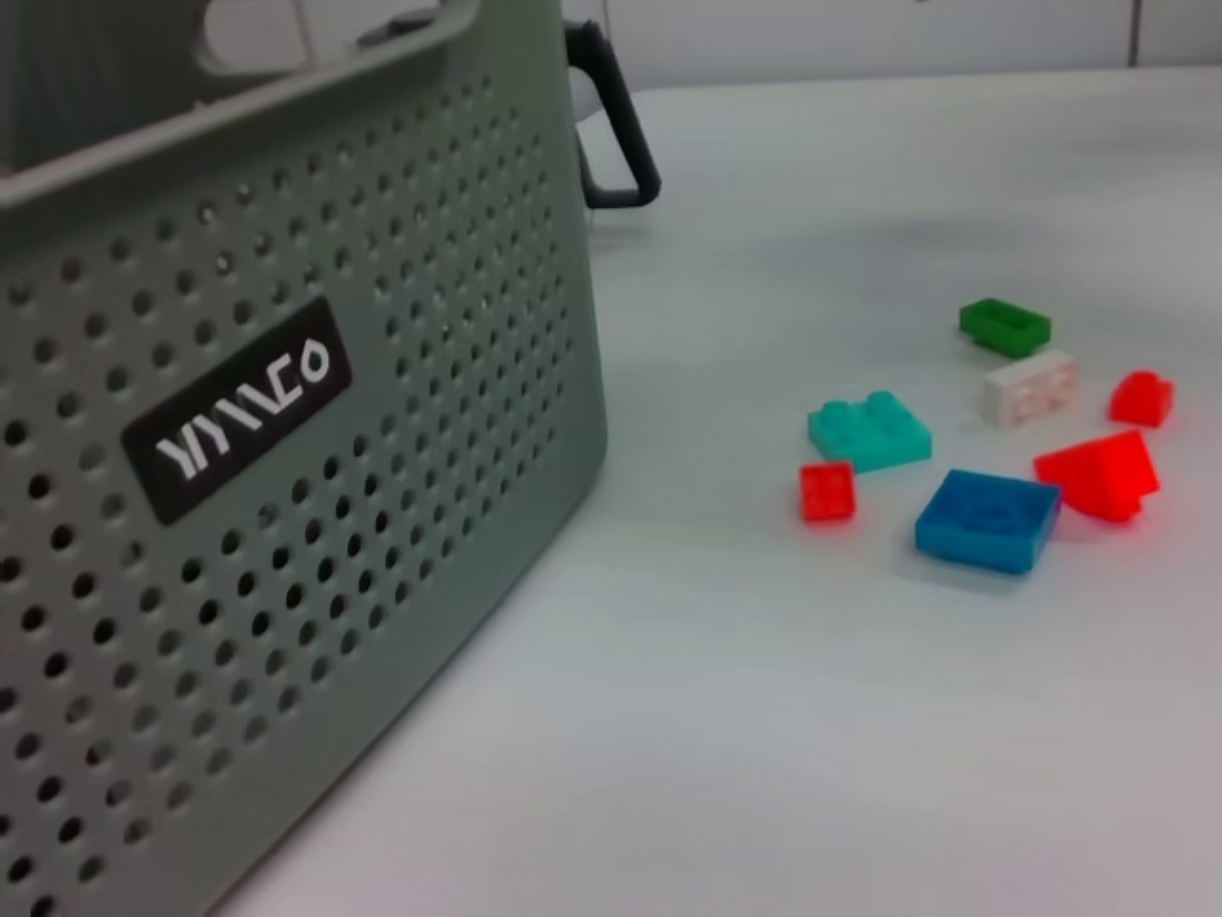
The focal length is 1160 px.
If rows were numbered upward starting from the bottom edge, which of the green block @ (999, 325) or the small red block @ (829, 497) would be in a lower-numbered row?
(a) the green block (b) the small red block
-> b
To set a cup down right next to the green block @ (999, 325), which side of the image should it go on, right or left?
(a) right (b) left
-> a
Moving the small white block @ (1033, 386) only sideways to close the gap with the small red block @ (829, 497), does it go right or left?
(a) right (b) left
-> b
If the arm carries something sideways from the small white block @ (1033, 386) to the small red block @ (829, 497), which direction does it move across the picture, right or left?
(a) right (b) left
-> b
